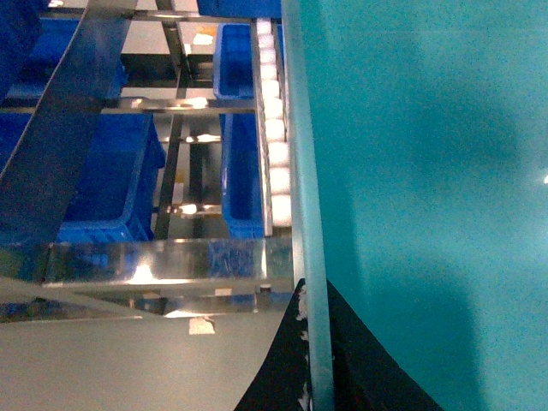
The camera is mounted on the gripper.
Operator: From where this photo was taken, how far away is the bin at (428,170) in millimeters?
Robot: 180
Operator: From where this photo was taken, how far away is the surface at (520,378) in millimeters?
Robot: 152
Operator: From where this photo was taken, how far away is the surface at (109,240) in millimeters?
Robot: 609
